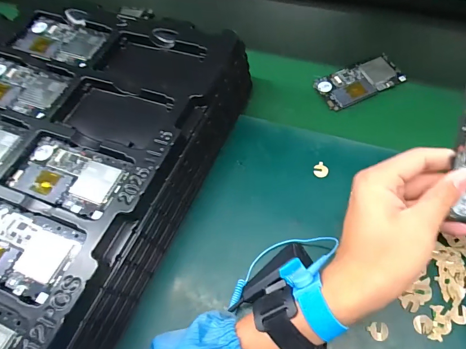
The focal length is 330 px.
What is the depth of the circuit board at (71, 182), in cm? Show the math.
Opposite edges: (19, 166), (108, 202)
True span ≈ 10.0 cm
Span in pixels = sqrt((108 - 19)^2 + (202 - 166)^2) = 96 px
Distance = focal length * true span / span in pixels = 330 * 10.0 / 96 = 34.4 cm
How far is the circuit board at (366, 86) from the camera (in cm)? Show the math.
Opposite edges: (322, 96), (396, 66)
True span ≈ 11.6 cm
Span in pixels = sqrt((396 - 322)^2 + (96 - 66)^2) = 80 px
Distance = focal length * true span / span in pixels = 330 * 11.6 / 80 = 47.9 cm
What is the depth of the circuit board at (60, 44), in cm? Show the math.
Opposite edges: (12, 47), (109, 34)
True span ≈ 13.0 cm
Span in pixels = sqrt((109 - 12)^2 + (47 - 34)^2) = 98 px
Distance = focal length * true span / span in pixels = 330 * 13.0 / 98 = 43.8 cm
